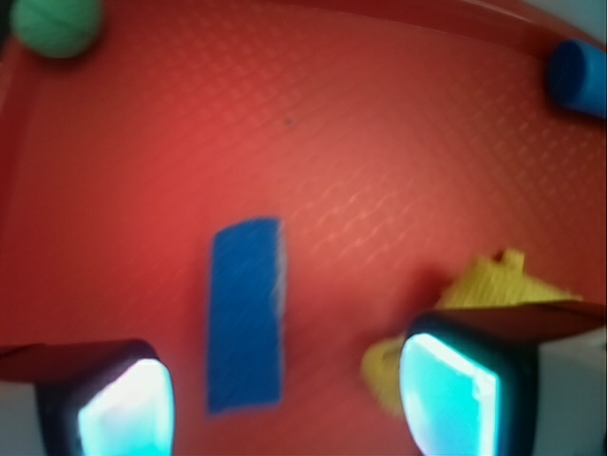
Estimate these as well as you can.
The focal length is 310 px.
- The blue sponge located at (x=245, y=314) nearer to the lens than the spot at (x=143, y=47)?
- yes
- The spot at (x=253, y=401) nearer to the lens than the spot at (x=333, y=226)?
- yes
- Work out how far the spot at (x=390, y=435) is from the camera's viewpoint. Use a full sentence.
- Judging by eye, the spot at (x=390, y=435) is 12.5 centimeters from the camera.
- Looking at this photo, what's the depth of the spot at (x=85, y=143)? Use a full sentence.
- The camera is separated from the spot at (x=85, y=143) by 13.8 centimeters.
- Depth estimate for the spot at (x=604, y=233), please. Use a full sentence.
- Measured from the camera, the spot at (x=604, y=233) is 12.9 centimeters away.
